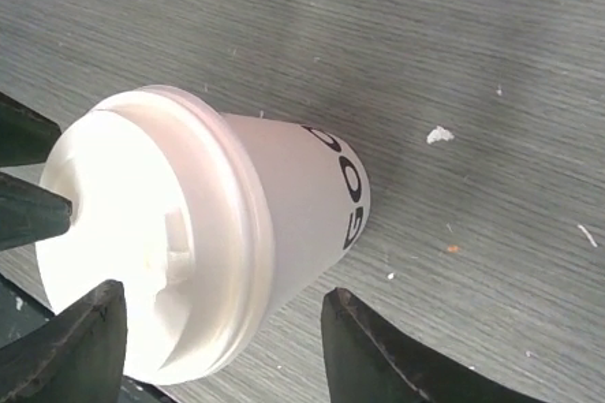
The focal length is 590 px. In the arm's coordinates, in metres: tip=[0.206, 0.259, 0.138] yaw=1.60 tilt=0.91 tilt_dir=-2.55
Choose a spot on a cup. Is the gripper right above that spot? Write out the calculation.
Cup: at (219, 198)
Going straight down, the gripper lands at: (257, 286)
Error right in the picture ~ -0.007 m
Error up in the picture ~ 0.024 m
Picture right, in the arm's axes = (cos(yaw), sin(yaw)) = (cos(1.60), sin(1.60)) = (-0.029, 1.000)
Picture up, in the arm's axes = (-sin(yaw), cos(yaw)) = (-1.000, -0.029)
Move = error right * picture right + error up * picture up = -0.007 * (-0.029, 1.000) + 0.024 * (-1.000, -0.029) = (-0.024, -0.008) m
Goal = tip + move = (0.206, 0.259) + (-0.024, -0.008) = (0.182, 0.251) m
Distance to move = sqrt((-0.024)**2 + (-0.008)**2) = 0.025 m
Lined up (within 0.02 m)? 0.025 >= 0.02, so no
